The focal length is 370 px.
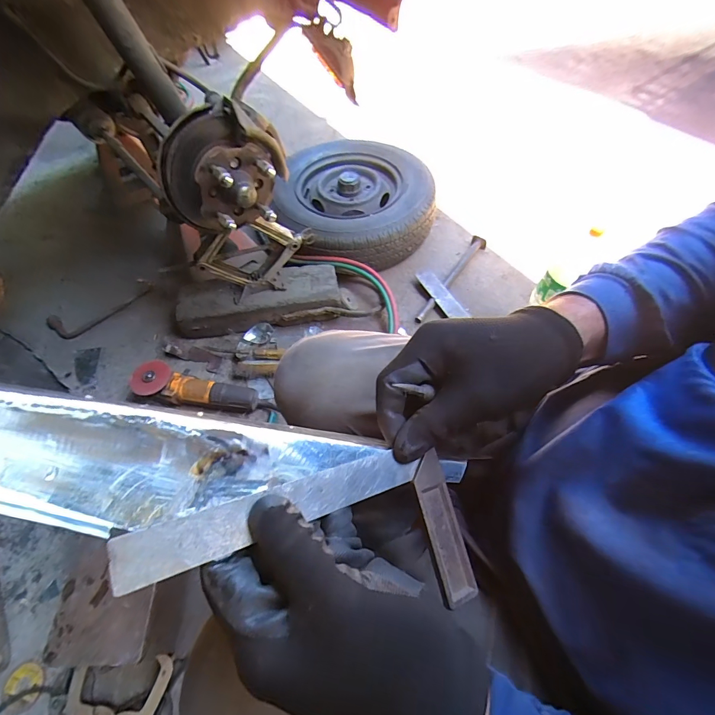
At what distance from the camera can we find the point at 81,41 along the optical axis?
59.7 centimetres

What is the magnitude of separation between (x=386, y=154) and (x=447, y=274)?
46.2cm

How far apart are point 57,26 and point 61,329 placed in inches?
29.13

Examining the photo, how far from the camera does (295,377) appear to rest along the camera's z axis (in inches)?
14.21

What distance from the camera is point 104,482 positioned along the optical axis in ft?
0.597

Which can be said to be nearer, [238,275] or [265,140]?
[265,140]

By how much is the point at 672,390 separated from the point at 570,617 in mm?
168

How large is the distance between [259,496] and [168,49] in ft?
2.746

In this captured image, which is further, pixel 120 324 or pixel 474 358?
pixel 120 324

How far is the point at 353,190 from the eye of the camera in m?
1.134

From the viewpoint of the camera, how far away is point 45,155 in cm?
146.8

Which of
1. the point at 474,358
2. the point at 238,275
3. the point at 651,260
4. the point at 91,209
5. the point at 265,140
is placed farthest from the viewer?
the point at 91,209

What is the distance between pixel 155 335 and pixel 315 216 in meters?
0.563

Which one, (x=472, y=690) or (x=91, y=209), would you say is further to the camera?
(x=91, y=209)

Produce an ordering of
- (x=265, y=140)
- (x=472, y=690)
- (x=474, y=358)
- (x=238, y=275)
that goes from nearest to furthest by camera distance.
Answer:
(x=472, y=690) < (x=474, y=358) < (x=265, y=140) < (x=238, y=275)

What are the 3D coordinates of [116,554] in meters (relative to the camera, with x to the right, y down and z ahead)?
(-0.115, 0.094, 0.175)

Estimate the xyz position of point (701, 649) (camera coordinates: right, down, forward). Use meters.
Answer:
(0.161, 0.137, 0.172)

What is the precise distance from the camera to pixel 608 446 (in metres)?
0.259

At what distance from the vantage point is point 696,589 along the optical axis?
182 millimetres

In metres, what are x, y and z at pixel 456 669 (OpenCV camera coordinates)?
(0.047, 0.148, 0.174)

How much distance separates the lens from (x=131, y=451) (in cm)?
19.1

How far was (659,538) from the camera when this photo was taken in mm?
215

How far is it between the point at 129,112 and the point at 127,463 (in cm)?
86.7
